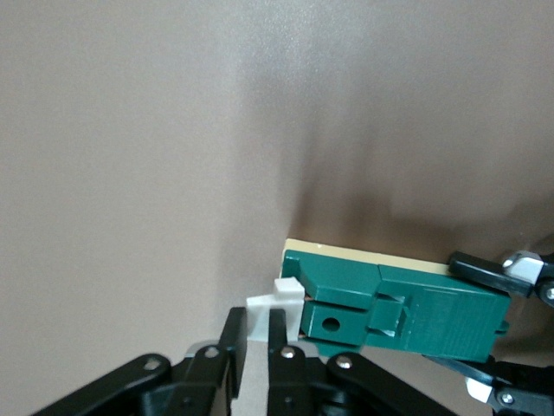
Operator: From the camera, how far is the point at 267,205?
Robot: 20.0 centimetres
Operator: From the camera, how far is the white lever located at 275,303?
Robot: 16.0 centimetres
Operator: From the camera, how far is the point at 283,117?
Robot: 18.4 centimetres
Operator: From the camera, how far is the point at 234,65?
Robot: 17.9 centimetres
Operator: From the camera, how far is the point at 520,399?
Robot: 17.0 centimetres
